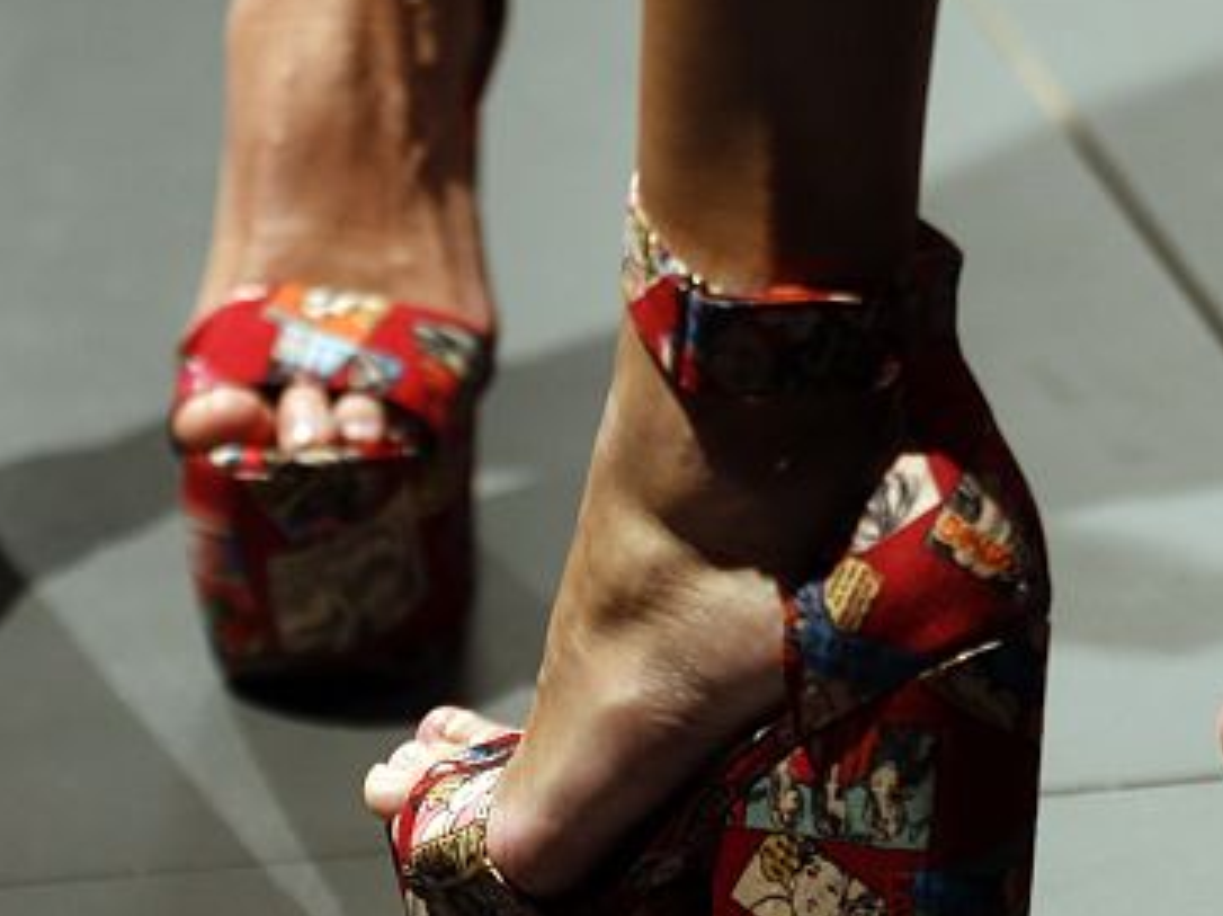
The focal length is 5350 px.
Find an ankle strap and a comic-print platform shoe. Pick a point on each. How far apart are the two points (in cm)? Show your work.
Ankle strap: at (782, 322), depth ≈ 123.0 cm
Comic-print platform shoe: at (795, 850), depth ≈ 127.3 cm
Difference in the image plane ≈ 12.4 cm
Depth difference = 127.3 − 123.0 = 4.3 cm
Total distance = √(difference in the image plane² + depth difference²) = √(12.4² + 4.3²) = 13.1 cm
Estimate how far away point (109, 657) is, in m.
1.672
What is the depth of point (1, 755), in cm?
160.9
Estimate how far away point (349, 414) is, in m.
1.593
